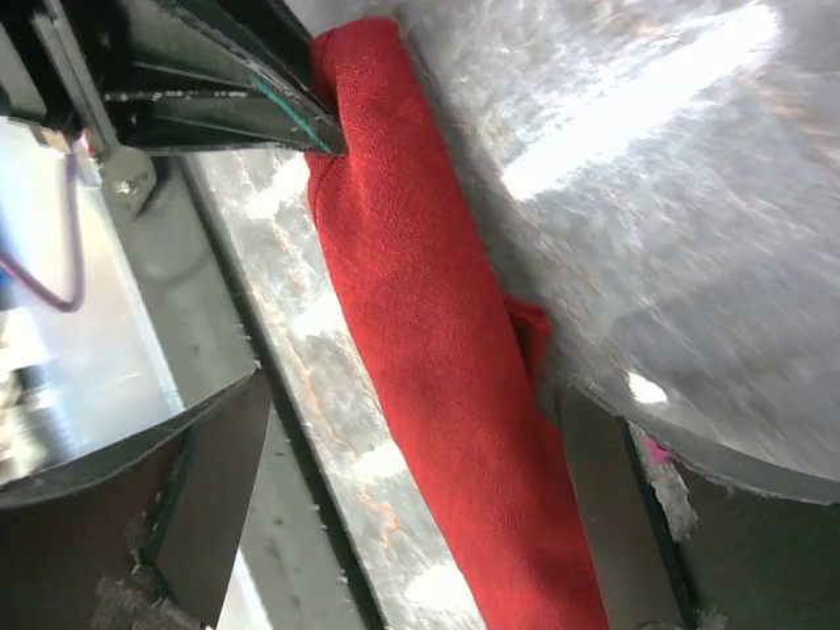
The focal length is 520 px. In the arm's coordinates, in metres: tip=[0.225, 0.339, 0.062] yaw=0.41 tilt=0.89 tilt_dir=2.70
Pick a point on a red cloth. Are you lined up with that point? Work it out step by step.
Red cloth: pixel (427, 311)
Where the gripper would land if lowered vertically: (449, 370)
Gap right in the picture ≈ -0.011 m
Gap up in the picture ≈ 0.018 m
Picture right, in the arm's axes = (cos(yaw), sin(yaw)) = (cos(0.41), sin(0.41)) = (0.917, 0.399)
Picture up, in the arm's axes = (-sin(yaw), cos(yaw)) = (-0.399, 0.917)
Move = gap right × picture right + gap up × picture up = -0.011 × (0.917, 0.399) + 0.018 × (-0.399, 0.917) = (-0.017, 0.012) m
Goal = tip + move = (0.225, 0.339) + (-0.017, 0.012) = (0.208, 0.351) m
Length of the move = √((-0.017)² + 0.012²) = 0.021 m
Lined up (within 0.02 m)? 0.021 ≥ 0.02, so no
